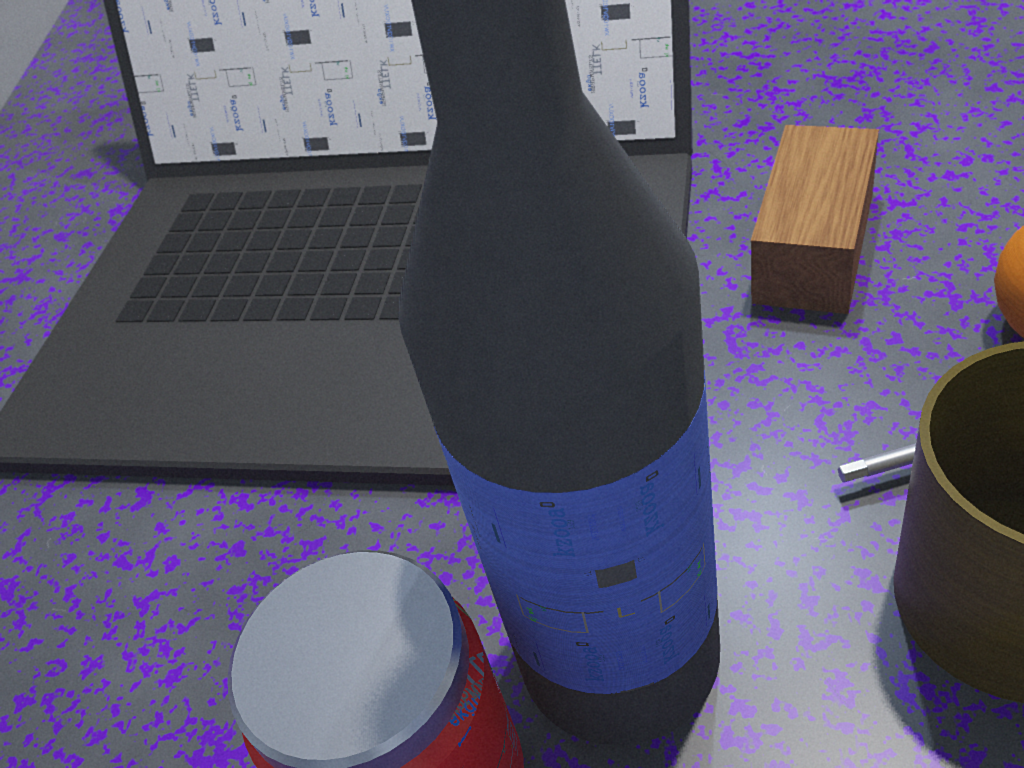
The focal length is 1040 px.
Determine the distance from the jar @ (367,673) to the block @ (814,218). Report lengths in centimetres. -> Close to 30.4 cm.
Can you see whether the jar @ (367,673) or the block @ (814,218) is farther from the camera? -> The block lies farther out.
Depth reading at point (458,178) in centimetres? -> 22.1 cm or so.
Is it point (631,641) or point (50,2) that's farther from the camera? -> My answer is point (50,2).
What's the camera depth reading for point (18,74) in centimetres? -> Its depth is about 222.2 cm.
Point (126,707) or point (578,156), which one's closer? -> The nearer one is point (578,156).
What distance separates point (643,720) from the camera in centimetres? -> Depth: 35.7 cm.
Please estimate how far point (458,178) lies from point (18,74). Report lengths in centimetres. -> Roughly 234.0 cm.
